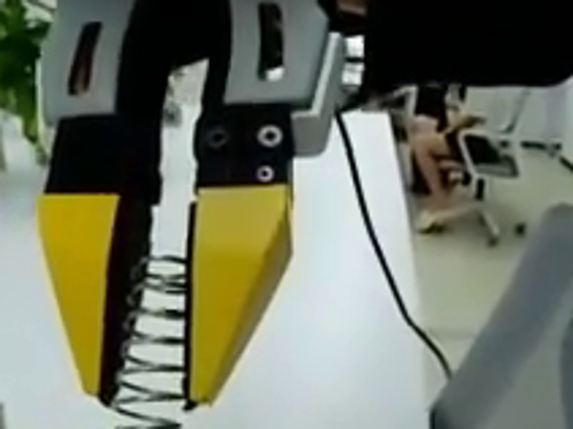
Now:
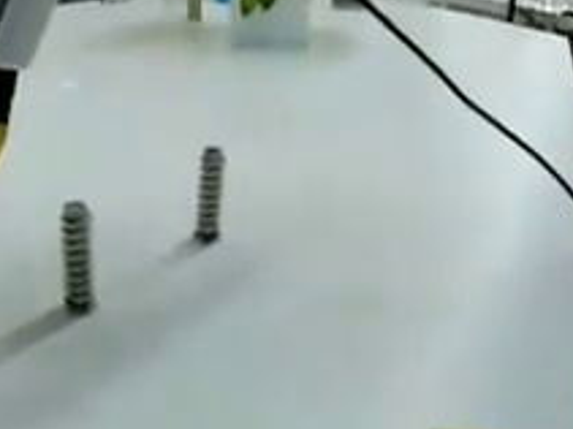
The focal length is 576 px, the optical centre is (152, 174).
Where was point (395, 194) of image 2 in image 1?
hidden
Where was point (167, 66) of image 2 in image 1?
out of view
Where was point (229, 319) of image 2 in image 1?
out of view
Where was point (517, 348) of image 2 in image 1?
out of view
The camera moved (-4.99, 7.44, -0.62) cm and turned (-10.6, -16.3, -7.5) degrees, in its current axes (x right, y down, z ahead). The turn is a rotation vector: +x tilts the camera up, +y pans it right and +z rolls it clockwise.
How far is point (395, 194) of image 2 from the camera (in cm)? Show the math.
Same point in image 1: hidden, so can't triangulate
Estimated depth ≈ 41.6 cm
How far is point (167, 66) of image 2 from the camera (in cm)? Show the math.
Same point in image 1: out of view, so can't triangulate
Estimated depth ≈ 77.9 cm
